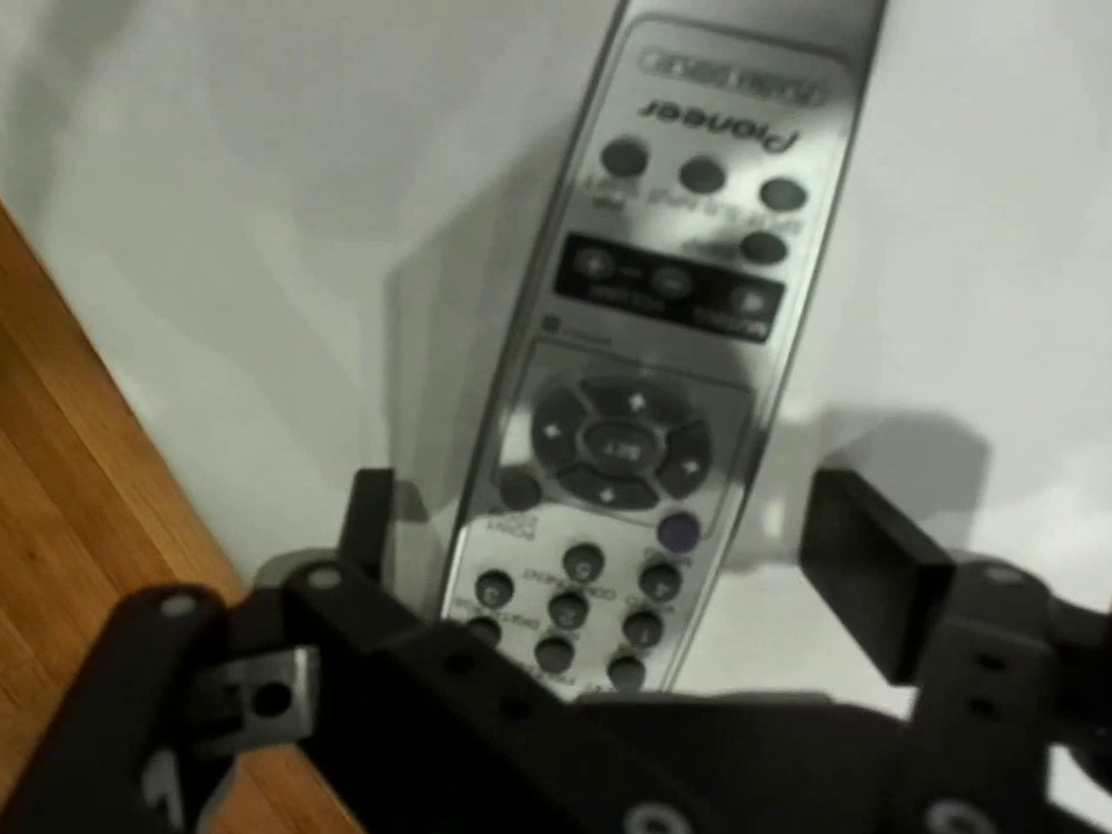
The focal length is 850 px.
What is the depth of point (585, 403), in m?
0.14
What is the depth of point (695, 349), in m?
0.13
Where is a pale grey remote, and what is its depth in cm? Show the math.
Position in the image: (660, 308)
Opposite edges: (523, 287), (786, 366)
Span in pixels = sqrt((786 - 523)^2 + (366 - 287)^2) = 275 px
Physical span ≈ 4.3 cm
Depth = focal length * physical span / span in pixels = 850 * 4.3 / 275 = 13.3 cm
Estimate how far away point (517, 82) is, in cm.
15.3
